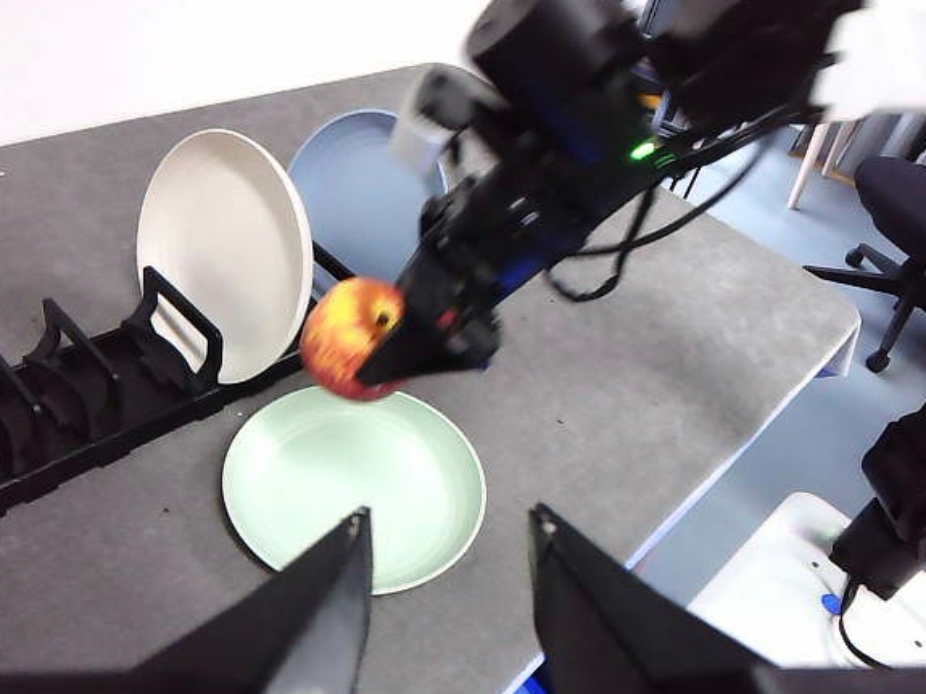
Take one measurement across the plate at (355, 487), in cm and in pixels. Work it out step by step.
Actual size ~ 20.2 cm
Edges: (226, 454), (483, 516)
Apparent size = sqrt((483 - 226)**2 + (516 - 454)**2) = 264 px
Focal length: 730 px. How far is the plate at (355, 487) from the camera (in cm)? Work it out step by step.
Distance from the camera = focal length * actual size / apparent size = 730 * 20.2 / 264 = 55.9 cm
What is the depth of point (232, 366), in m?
0.602
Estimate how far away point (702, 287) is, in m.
0.893
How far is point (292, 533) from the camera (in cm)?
54.1
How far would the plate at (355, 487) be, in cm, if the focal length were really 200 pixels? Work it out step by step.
Distance from the camera = focal length * actual size / apparent size = 200 * 20.2 / 264 = 15.3 cm
